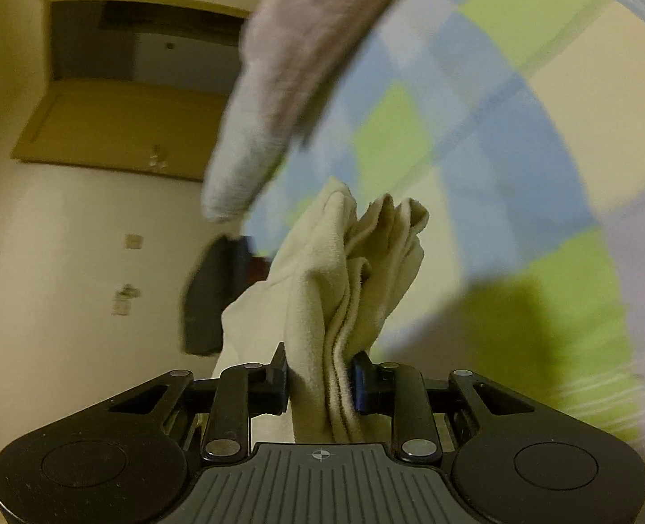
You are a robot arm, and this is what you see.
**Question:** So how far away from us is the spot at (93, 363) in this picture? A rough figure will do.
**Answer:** 137 centimeters

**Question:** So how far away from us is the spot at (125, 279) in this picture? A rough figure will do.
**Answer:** 164 centimeters

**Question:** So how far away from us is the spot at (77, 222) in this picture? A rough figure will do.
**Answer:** 158 centimeters

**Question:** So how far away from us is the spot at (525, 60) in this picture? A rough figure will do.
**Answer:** 25 centimeters

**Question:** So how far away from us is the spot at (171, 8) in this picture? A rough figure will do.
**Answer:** 229 centimeters

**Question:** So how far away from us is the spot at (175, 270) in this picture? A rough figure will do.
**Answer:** 181 centimeters

